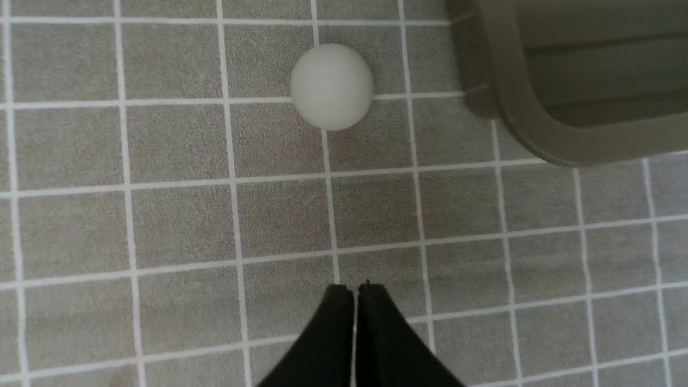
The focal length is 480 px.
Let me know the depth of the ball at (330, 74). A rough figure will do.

9 in

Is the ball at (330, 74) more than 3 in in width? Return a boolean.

False

